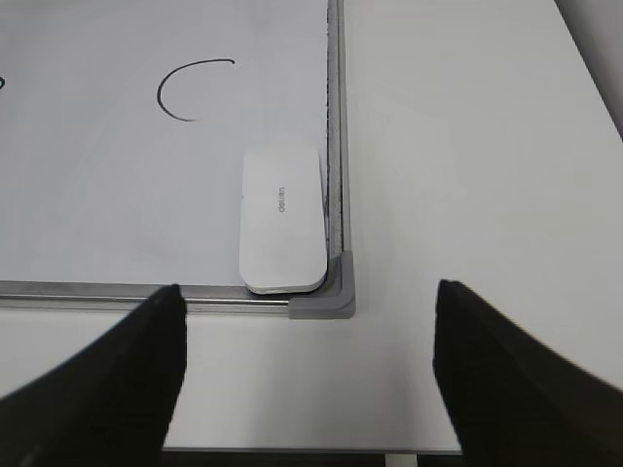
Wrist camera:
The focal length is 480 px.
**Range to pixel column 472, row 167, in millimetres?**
That's 416 millimetres.

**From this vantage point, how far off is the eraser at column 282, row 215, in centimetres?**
36.4 centimetres.

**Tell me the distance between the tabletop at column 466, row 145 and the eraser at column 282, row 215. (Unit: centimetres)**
approx 18.6 centimetres

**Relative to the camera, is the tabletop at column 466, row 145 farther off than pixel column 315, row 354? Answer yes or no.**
Yes

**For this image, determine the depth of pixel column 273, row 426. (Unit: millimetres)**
It's 297 millimetres away.

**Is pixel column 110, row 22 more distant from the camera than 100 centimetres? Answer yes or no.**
No

